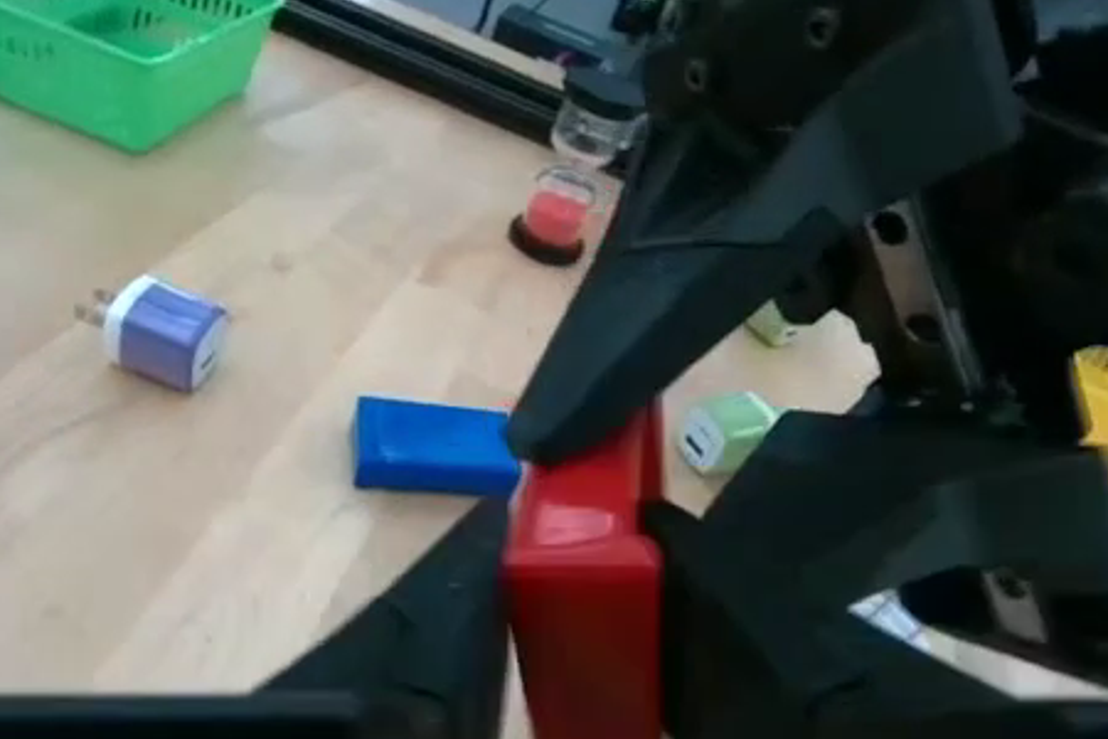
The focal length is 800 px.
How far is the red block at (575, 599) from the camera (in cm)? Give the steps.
Physical size ≈ 1.5 cm
Opposite edges: (510, 599), (658, 599)
Apparent size = 658 − 510 = 148 px
Depth = focal length × physical size ÷ apparent size = 800 × 1.5 ÷ 148 = 8.1 cm
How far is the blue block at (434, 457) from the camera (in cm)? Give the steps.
Physical size ≈ 3.5 cm
Opposite edges: (432, 492), (439, 404)
Apparent size = √((439 − 432)² + (492 − 404)²) = 88 px
Depth = focal length × physical size ÷ apparent size = 800 × 3.5 ÷ 88 = 31.8 cm
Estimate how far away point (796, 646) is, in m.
0.066
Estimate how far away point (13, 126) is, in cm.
39.5
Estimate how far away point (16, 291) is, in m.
0.313
